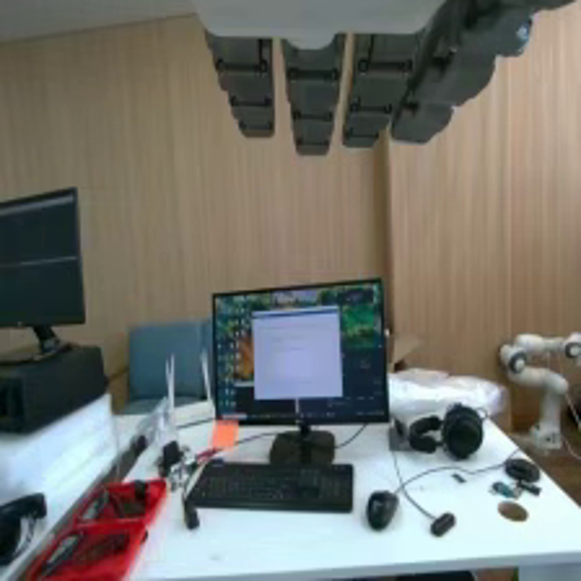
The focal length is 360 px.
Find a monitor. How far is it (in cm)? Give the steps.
Location: (304, 359)
Endpoints: (217, 377), (385, 368)
Size in the image = √((385 - 217)² + (377 - 368)²) = 168 px
True size ≈ 52.7 cm
Distance from the camera = focal length × true size / size in the image = 360 × 52.7 / 168 = 112.9 cm
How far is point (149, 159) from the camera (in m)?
2.802
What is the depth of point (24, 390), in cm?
101.7
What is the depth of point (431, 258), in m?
2.531
